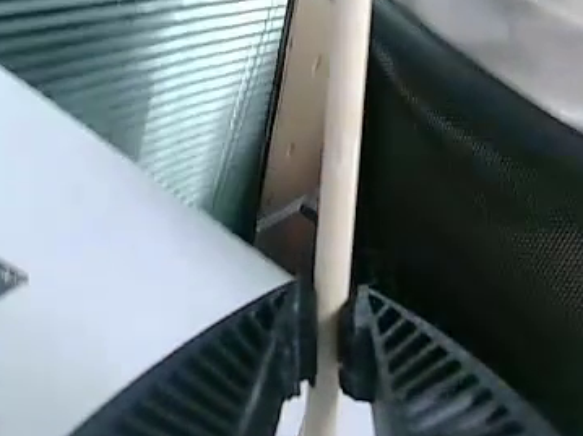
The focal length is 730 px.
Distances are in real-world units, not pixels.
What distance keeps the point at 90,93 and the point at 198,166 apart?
0.896 ft

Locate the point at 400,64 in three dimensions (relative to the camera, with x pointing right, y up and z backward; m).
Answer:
(0.071, 0.101, -0.470)

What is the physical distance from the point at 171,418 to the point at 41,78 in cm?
90.8

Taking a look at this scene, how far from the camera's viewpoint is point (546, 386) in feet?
1.793

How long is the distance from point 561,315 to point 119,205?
30.2 centimetres

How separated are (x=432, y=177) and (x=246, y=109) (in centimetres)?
76.7

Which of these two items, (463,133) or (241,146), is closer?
(463,133)

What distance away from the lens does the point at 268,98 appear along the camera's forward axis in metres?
1.242

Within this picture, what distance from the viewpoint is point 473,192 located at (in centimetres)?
48.2

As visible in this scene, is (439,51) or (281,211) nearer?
(439,51)

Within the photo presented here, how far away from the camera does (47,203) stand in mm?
468

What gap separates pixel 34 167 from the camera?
19.33 inches

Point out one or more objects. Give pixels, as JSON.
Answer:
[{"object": "black mesh chair", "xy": [554, 281]}]

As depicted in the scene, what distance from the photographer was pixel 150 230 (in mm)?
475

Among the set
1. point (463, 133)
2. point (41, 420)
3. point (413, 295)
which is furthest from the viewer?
point (413, 295)

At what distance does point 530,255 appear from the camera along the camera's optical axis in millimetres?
476

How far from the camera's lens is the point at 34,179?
482 millimetres

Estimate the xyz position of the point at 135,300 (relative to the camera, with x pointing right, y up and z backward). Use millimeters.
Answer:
(-88, -47, -428)
